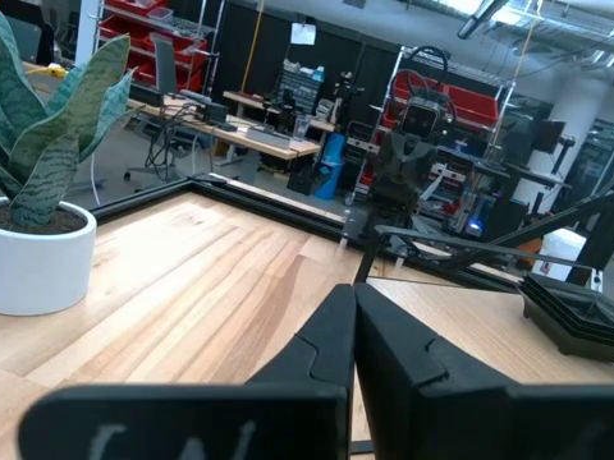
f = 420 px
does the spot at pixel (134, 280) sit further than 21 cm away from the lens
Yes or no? yes
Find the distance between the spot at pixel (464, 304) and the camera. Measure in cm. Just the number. 26.2
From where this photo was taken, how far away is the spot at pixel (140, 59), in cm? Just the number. 470.8
